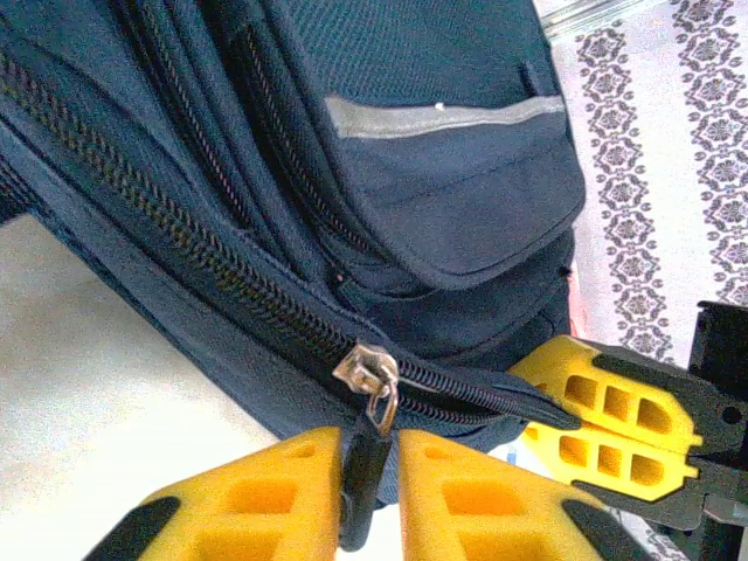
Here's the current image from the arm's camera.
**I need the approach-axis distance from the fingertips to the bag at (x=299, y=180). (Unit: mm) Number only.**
33

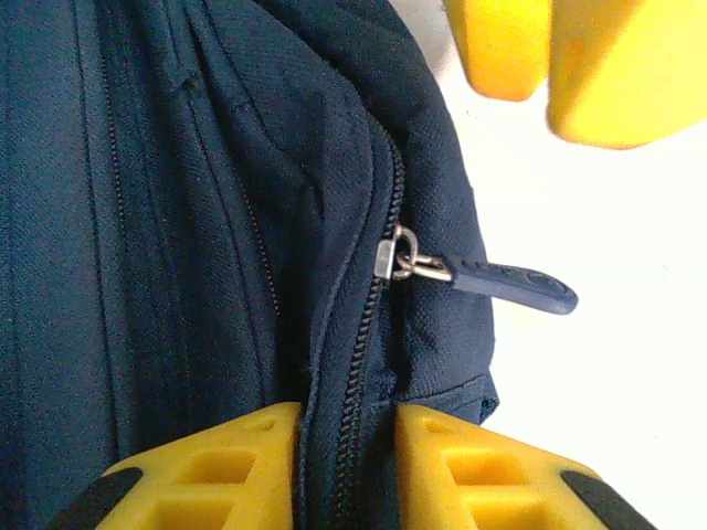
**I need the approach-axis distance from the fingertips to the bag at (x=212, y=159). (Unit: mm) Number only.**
39

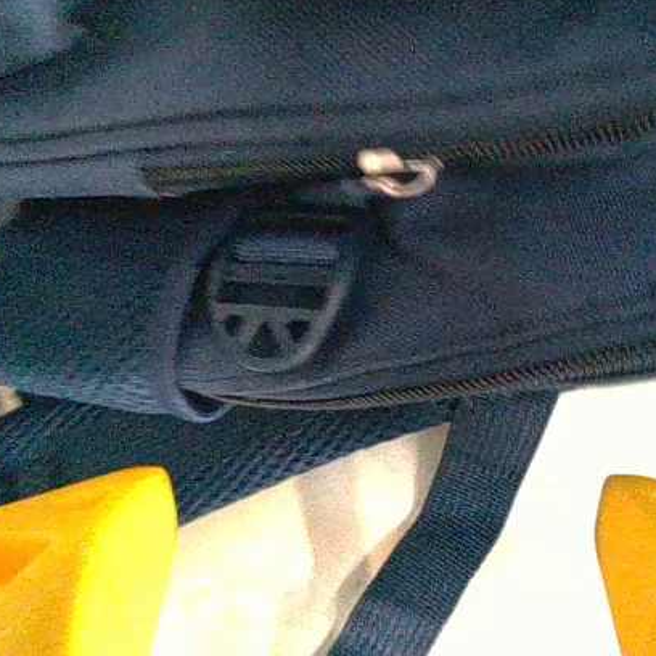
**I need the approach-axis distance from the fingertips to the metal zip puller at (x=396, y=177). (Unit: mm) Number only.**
45

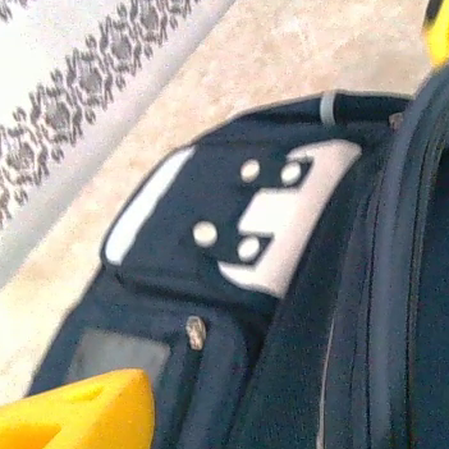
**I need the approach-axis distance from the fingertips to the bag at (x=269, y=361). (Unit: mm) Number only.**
112

